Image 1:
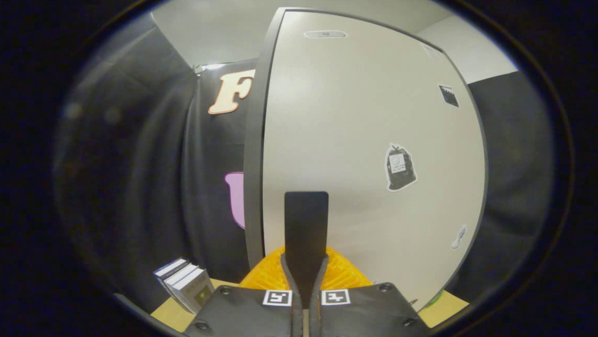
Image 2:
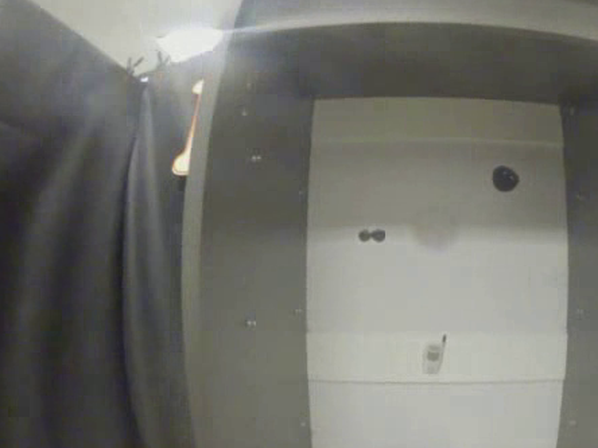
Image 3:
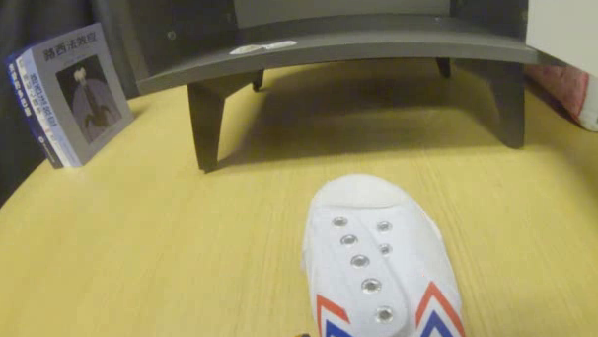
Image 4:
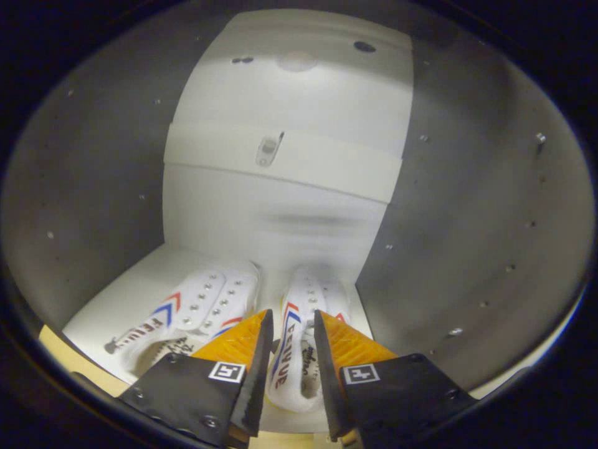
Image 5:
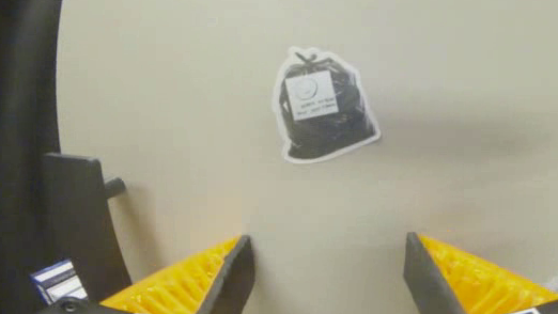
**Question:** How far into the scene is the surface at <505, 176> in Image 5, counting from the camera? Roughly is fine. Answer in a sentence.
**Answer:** The surface at <505, 176> in Image 5 appears at a camera distance of 13 cm.

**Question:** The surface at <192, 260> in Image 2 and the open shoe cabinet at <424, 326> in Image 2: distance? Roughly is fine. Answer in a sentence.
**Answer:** The actual distance between the surface at <192, 260> in Image 2 and the open shoe cabinet at <424, 326> in Image 2 is close to 35 cm.

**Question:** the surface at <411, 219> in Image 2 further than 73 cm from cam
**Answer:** No.

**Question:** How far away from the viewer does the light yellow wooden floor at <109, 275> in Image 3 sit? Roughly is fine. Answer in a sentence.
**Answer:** The camera's distance to the light yellow wooden floor at <109, 275> in Image 3 comes out to 24 cm.

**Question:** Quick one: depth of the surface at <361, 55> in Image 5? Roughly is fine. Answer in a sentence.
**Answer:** From where the picture was taken, the surface at <361, 55> in Image 5 is about 13 cm away.

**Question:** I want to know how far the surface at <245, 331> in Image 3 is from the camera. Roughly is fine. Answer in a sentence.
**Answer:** The photo places the surface at <245, 331> in Image 3 at a depth of 18 cm.

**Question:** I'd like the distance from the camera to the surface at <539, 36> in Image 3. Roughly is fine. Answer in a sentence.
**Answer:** Looking through the camera, the surface at <539, 36> in Image 3 is about 20 cm away.

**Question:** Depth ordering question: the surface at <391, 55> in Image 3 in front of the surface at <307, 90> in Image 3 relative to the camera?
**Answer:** Yes.

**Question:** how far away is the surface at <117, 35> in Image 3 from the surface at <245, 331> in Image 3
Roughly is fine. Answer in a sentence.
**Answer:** The distance separating the surface at <245, 331> in Image 3 and the surface at <117, 35> in Image 3 is roughly 90 cm.

